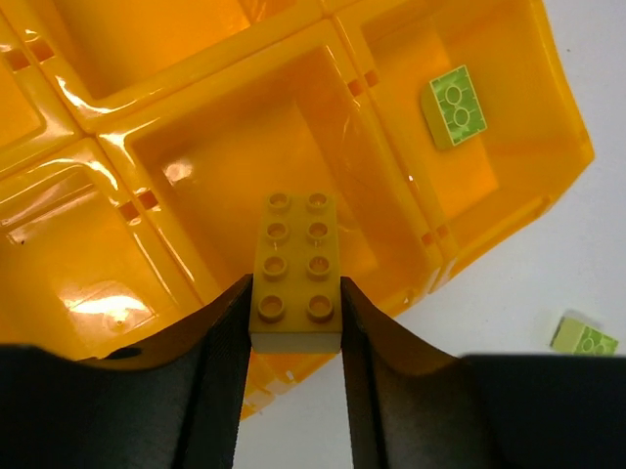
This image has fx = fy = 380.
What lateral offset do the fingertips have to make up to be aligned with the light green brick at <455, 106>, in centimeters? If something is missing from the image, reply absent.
10.3 centimeters to the right
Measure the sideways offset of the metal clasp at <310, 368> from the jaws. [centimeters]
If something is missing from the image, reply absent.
absent
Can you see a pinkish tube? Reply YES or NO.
NO
